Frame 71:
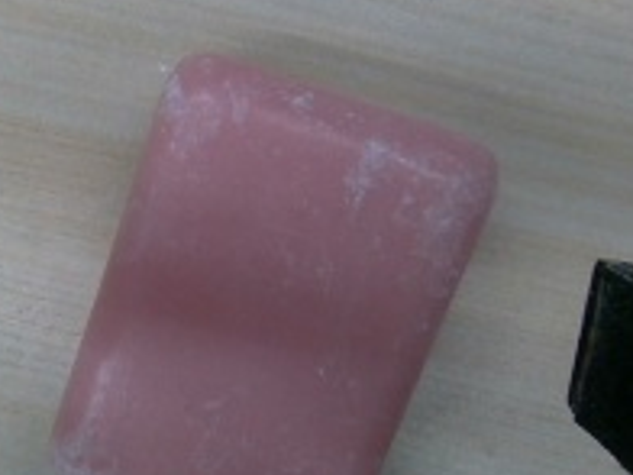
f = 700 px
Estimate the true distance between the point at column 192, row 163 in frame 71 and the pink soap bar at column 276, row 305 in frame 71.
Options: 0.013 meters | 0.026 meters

0.026 meters

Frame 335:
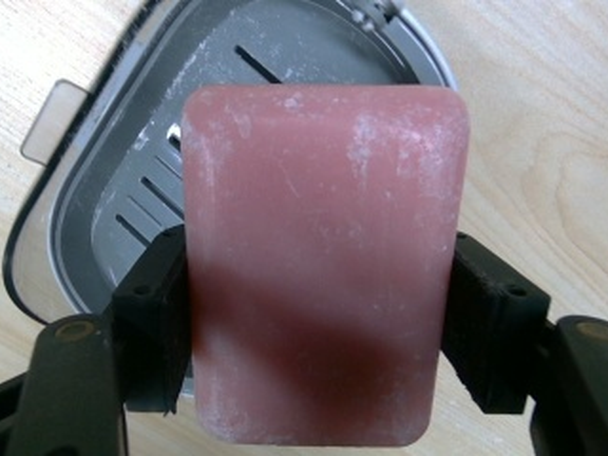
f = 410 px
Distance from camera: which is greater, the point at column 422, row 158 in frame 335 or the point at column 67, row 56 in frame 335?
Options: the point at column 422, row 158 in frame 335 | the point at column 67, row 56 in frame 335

the point at column 67, row 56 in frame 335

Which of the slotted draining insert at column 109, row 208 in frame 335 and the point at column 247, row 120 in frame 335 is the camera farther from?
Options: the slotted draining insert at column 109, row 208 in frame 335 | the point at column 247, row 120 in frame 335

the slotted draining insert at column 109, row 208 in frame 335

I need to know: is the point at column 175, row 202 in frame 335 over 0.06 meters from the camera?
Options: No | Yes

Yes

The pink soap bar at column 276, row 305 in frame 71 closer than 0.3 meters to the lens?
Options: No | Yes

Yes

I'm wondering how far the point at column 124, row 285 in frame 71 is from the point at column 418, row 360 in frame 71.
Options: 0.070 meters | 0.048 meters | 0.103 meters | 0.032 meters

0.048 meters

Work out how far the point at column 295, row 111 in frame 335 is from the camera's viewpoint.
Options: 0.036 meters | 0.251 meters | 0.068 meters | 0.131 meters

0.068 meters

